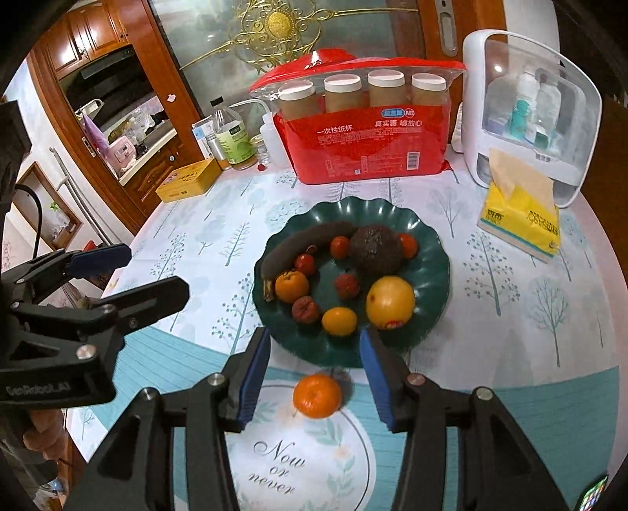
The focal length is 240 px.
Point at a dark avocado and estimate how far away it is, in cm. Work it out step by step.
Location: (376, 250)
Edges: (349, 250), (402, 250)
Apparent size = 402 - 349 = 53 px
True size ≈ 5.8 cm
Depth = focal length × true size / apparent size = 240 × 5.8 / 53 = 26.3 cm
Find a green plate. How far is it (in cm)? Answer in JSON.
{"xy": [426, 272], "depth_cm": 26.1}
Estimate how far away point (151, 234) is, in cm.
49.3
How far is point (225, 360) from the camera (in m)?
0.270
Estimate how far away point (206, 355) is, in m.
0.279
